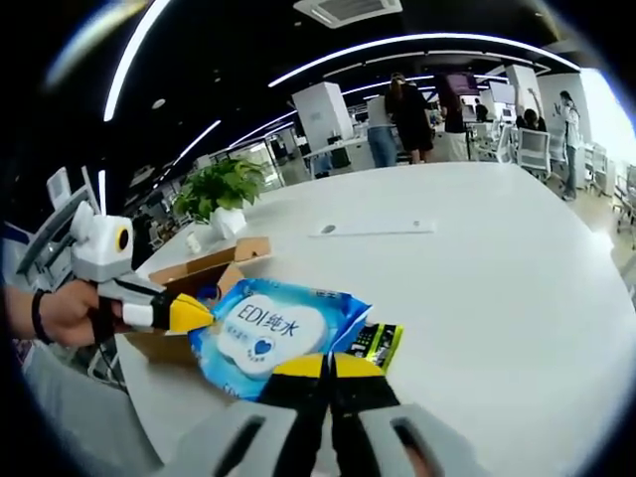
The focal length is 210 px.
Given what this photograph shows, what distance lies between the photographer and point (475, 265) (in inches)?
10.39

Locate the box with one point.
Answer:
(204, 268)

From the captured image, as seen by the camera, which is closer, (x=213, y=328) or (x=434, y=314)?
(x=213, y=328)

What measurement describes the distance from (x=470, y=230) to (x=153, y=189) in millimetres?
7335

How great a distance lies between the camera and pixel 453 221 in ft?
1.242

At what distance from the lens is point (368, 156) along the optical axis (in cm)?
285.1

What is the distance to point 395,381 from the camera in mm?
180

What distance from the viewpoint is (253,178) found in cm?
69.7

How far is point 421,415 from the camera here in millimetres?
46

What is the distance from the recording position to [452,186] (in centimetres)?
52.6

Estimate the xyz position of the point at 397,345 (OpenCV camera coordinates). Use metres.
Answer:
(0.082, 0.104, 0.215)

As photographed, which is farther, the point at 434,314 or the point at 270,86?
the point at 270,86

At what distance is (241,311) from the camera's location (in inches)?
7.03

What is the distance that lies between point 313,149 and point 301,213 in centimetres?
549.9

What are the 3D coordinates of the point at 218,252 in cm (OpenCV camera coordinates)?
(-28.9, -0.6, 50.7)

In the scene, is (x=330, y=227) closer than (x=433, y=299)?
No

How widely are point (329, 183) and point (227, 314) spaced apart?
2.871ft

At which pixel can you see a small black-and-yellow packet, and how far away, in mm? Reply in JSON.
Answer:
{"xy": [380, 343], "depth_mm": 225}

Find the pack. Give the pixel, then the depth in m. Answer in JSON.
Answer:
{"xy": [273, 333], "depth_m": 0.144}

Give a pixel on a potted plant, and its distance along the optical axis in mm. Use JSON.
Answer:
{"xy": [224, 194], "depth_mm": 648}

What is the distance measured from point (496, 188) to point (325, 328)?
2.053 ft
